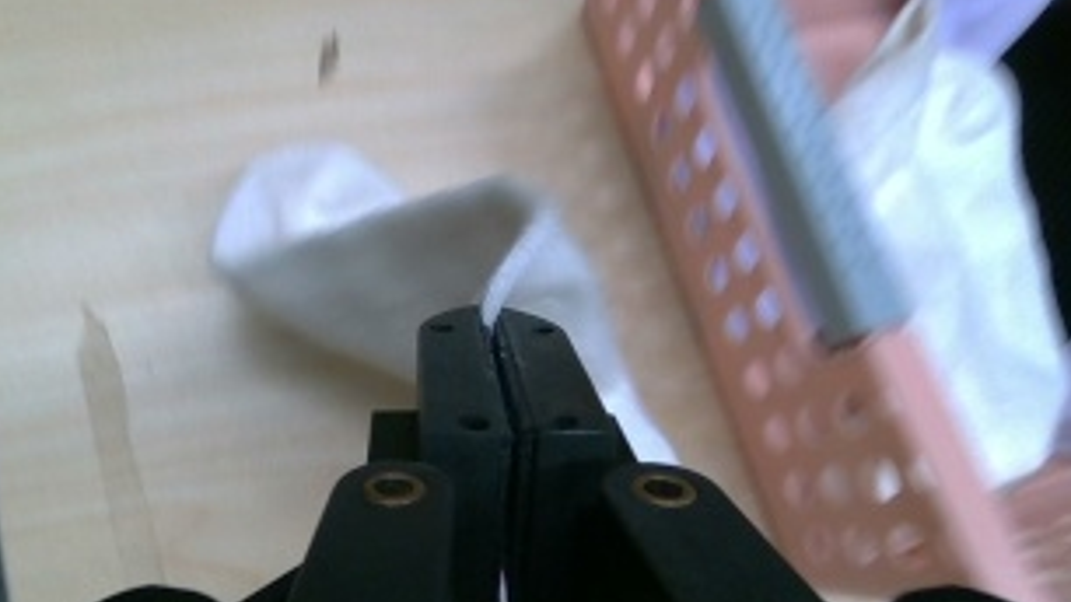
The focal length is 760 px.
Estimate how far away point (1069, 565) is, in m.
0.193
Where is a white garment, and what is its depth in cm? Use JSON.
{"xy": [925, 120], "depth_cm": 22.9}
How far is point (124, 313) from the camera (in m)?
0.206
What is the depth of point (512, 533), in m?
0.090
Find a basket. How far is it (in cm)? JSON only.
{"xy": [708, 26], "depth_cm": 16.0}
